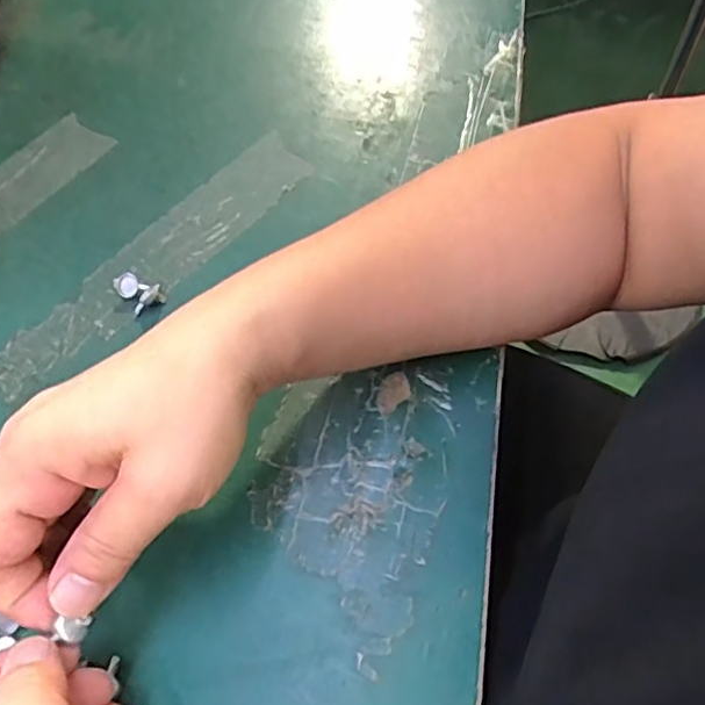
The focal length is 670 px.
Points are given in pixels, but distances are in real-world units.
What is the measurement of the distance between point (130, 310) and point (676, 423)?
0.837ft

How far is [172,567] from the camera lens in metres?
0.280

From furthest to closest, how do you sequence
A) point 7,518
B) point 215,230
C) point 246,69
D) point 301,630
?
point 246,69 → point 215,230 → point 301,630 → point 7,518

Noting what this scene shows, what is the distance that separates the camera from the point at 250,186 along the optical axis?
1.257ft

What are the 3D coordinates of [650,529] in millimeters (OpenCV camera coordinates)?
(97, 57, 215)

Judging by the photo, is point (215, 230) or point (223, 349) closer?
point (223, 349)

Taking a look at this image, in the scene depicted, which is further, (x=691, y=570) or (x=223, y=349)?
(x=223, y=349)

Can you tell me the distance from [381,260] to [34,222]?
0.726ft

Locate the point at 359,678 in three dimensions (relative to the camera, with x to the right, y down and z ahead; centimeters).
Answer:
(0.3, 12.1, 25.4)

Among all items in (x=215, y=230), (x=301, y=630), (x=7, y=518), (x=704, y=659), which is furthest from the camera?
(x=215, y=230)

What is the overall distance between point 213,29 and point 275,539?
1.135ft

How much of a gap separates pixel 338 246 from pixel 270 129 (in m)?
0.178

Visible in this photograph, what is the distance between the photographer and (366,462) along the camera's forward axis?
0.295 metres

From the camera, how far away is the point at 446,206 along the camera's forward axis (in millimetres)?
274

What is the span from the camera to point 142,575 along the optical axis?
0.279m

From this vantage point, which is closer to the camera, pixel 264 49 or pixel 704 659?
pixel 704 659

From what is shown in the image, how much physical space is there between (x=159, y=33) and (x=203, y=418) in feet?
1.113

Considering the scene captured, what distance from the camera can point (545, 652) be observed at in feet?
0.795

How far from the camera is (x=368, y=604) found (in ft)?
0.876

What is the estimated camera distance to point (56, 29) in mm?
459

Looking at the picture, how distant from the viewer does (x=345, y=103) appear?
0.413 metres

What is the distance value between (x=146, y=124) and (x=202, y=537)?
0.256 metres

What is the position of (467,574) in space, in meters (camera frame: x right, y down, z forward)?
(0.047, 0.089, 0.271)
